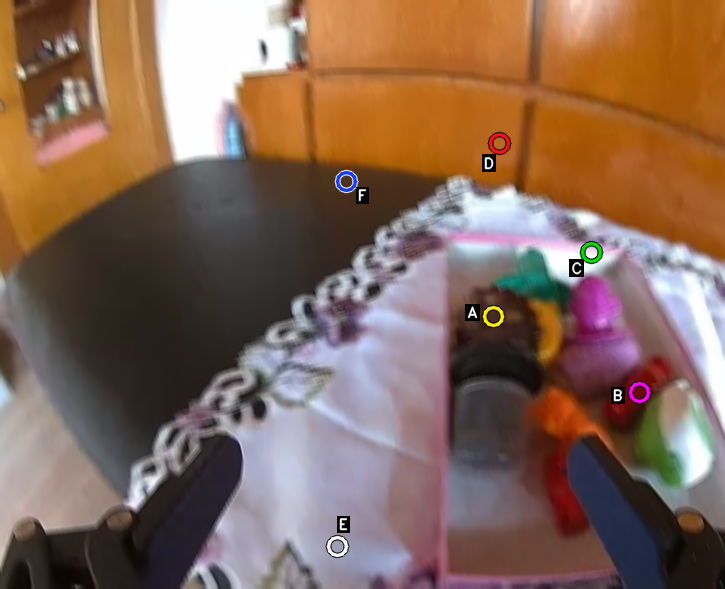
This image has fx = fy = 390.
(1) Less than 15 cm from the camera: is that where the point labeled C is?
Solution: No
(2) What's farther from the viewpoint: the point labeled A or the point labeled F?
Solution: The point labeled F
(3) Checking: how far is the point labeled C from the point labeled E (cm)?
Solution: 34.0 cm
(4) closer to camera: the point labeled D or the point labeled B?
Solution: The point labeled B
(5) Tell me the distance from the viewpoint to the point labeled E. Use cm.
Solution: 17.0 cm
